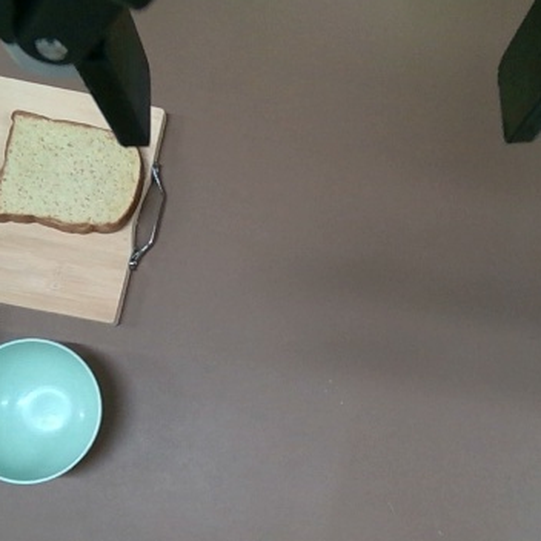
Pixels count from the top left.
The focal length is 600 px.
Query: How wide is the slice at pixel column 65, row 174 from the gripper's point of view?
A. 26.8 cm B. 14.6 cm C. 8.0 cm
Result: B.
